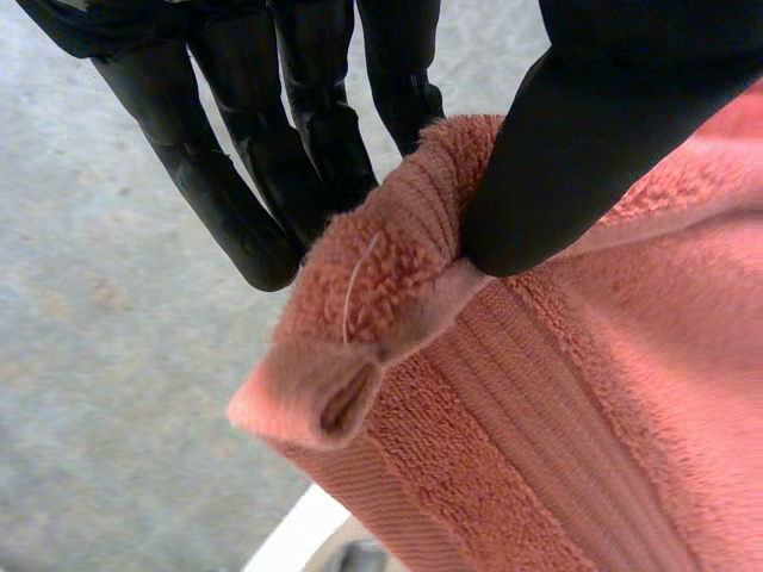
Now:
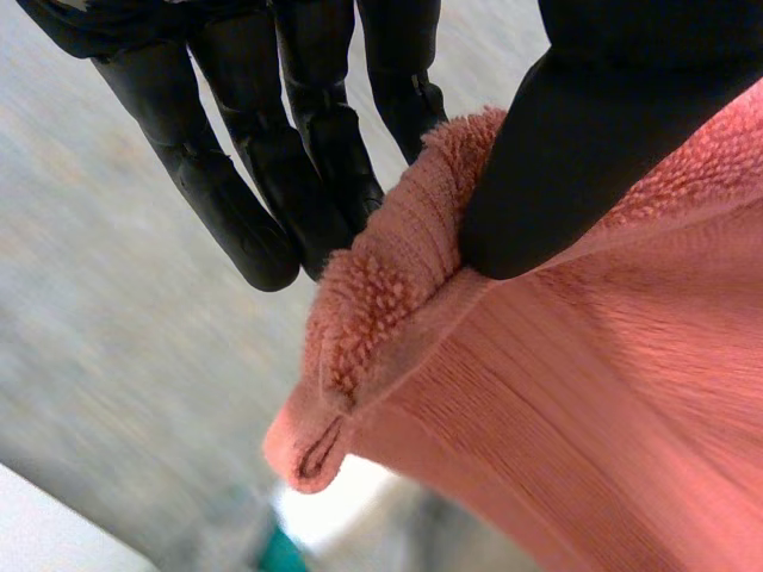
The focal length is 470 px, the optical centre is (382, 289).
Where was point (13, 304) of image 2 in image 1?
[11, 426]
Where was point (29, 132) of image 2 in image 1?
[31, 287]
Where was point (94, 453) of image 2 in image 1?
[77, 550]
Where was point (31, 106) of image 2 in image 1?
[34, 267]
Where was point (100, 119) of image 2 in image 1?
[88, 272]
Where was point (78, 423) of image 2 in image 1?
[63, 525]
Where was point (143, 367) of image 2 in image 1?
[122, 469]
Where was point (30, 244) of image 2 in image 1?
[28, 375]
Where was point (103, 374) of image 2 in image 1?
[86, 479]
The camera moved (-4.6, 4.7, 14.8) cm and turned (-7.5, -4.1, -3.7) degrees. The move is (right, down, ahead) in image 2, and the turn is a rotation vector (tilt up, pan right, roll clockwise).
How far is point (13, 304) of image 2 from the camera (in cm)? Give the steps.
Match in image 1: (11, 426)
Lens distortion: small
Without the rotation = (11, 426) rotated by (7.5, 4.1, 3.7) degrees = (65, 335)
Parallax in x = 65 - 13 = 52 px
Pixels from centre = 65 - 382 = -317 px
Depth = (focal length × move right - pixels from centre × move ahead) / parallax = (470 × (-4.6) - (-317) × 14.8) / 52 = (-2162 - (-4691.6)) / 52 = 2529.6 / 52 = 48.6 cm
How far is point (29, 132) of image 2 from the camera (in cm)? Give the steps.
Match in image 1: (31, 287)
Lens distortion: small
Without the rotation = (31, 287) rotated by (7.5, 4.1, 3.7) degrees = (80, 206)
Parallax in y = 206 - 132 = 74 px
Pixels from centre = 206 - 289 = -83 px
Depth = (focal length × move down - pixels from centre × move ahead) / parallax = (470 × 4.7 - (-83) × 14.8) / 74 = (2209 - (-1228.4)) / 74 = 3437.4 / 74 = 46.5 cm
